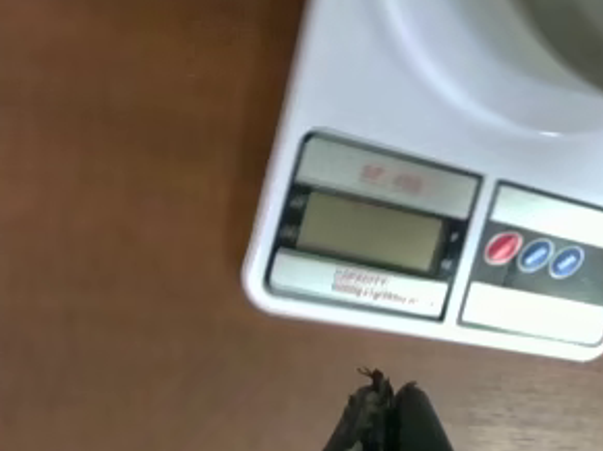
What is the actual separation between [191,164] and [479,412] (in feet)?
0.49

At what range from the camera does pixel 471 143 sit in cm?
23.3

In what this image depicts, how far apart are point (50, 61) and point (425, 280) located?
0.470 feet

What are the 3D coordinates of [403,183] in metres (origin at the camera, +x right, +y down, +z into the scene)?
(0.036, -0.015, 0.230)

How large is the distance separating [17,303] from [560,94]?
18.9cm

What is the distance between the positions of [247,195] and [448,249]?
2.90 inches

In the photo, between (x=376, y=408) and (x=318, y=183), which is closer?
(x=376, y=408)

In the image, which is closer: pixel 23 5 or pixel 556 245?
pixel 23 5

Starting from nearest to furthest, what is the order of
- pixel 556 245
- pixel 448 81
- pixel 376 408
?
pixel 376 408 → pixel 448 81 → pixel 556 245

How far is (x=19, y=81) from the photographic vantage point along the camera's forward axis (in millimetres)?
221

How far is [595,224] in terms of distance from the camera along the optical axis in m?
0.25

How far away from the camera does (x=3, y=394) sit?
22.8 centimetres

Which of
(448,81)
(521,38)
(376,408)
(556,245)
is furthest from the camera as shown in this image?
(556,245)

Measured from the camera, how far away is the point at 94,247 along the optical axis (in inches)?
9.05

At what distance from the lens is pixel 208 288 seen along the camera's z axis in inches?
9.42

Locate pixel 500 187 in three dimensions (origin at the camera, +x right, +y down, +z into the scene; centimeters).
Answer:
(7.3, -1.4, 23.9)

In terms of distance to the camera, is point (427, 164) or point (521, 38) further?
point (427, 164)

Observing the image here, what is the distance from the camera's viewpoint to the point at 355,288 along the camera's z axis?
9.24 inches

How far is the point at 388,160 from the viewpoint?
0.747 ft

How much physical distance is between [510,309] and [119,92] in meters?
0.16

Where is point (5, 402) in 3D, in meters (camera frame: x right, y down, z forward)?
(-0.090, 0.055, 0.228)

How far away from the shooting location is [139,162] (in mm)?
231
